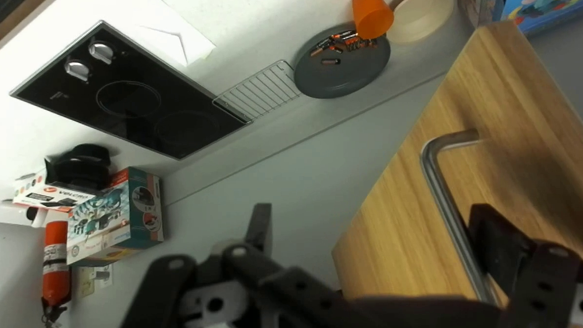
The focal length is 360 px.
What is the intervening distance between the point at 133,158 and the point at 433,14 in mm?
942

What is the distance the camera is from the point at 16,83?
77.7 cm

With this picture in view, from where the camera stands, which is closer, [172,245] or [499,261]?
[499,261]

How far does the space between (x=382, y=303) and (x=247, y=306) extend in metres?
0.045

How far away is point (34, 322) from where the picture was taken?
131.9 centimetres

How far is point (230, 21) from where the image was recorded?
0.757 metres

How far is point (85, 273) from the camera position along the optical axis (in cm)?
138.5

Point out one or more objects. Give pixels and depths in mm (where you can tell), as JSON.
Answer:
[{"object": "cabinet door", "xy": [409, 227]}, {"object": "cooktop", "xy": [130, 95], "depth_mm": 878}]

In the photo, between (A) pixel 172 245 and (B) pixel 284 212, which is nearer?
(B) pixel 284 212

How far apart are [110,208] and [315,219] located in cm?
66.5

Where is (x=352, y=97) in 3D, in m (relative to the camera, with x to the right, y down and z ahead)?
(0.178, -0.193, 1.041)

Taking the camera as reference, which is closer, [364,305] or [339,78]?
[364,305]

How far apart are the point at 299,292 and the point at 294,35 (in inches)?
31.93

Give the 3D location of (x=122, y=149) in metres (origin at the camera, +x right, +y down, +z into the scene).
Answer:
(-0.503, -0.044, 1.080)

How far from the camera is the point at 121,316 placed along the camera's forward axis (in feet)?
4.141

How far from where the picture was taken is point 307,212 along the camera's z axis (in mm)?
1025

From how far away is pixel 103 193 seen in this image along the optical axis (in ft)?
3.907

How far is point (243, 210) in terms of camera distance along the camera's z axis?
1127 mm
